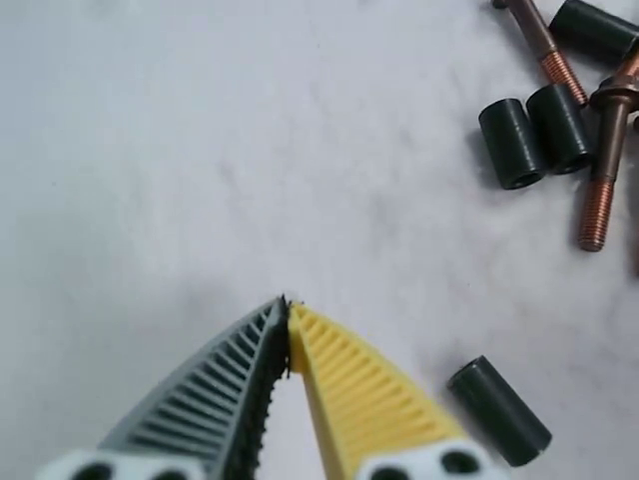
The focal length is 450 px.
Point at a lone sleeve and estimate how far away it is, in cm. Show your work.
Location: (496, 410)
Endpoints: (481, 428), (518, 396)
Span in pixels = sqrt((518 - 481)^2 + (428 - 396)^2) = 49 px
True span ≈ 1.7 cm
Distance from the camera = focal length * true span / span in pixels = 450 * 1.7 / 49 = 15.6 cm
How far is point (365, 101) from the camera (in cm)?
21.2
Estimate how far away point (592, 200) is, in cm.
17.9
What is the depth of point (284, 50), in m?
0.23
